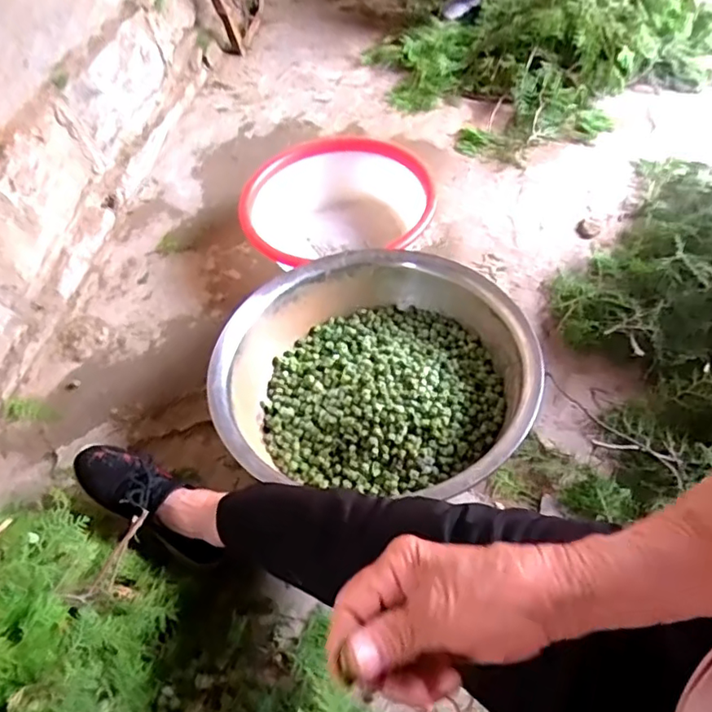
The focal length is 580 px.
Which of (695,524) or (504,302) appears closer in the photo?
(695,524)

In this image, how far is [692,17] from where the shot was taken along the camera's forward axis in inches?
53.49

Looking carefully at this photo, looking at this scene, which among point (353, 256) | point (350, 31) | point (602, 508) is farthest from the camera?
point (350, 31)

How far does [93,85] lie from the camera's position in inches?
48.18

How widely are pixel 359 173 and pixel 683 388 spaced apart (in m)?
0.695

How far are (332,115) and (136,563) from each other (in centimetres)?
119.9

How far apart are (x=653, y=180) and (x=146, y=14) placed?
1.221 m

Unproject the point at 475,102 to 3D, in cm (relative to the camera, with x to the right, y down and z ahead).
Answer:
(28.9, -61.5, 140.7)

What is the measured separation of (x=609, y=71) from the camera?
1311mm

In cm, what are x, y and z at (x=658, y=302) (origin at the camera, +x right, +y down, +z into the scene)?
(47.6, -8.4, 91.2)

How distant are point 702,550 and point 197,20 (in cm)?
180.3

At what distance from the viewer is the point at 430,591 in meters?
0.293

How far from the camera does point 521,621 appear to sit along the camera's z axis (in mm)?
293

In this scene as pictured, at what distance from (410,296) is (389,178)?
1.012 ft

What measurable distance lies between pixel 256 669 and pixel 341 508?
258mm

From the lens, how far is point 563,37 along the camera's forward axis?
1.327 m

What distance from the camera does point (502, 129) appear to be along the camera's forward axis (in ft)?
4.370

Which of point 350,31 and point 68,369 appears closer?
point 68,369

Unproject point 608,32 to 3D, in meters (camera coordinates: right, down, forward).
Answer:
(0.557, -0.711, 1.277)

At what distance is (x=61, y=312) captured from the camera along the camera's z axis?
110.4 centimetres

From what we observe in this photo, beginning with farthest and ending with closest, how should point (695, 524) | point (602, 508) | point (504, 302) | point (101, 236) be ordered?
point (101, 236)
point (504, 302)
point (602, 508)
point (695, 524)

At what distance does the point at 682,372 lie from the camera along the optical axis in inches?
33.61

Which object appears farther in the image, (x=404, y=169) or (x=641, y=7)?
(x=641, y=7)
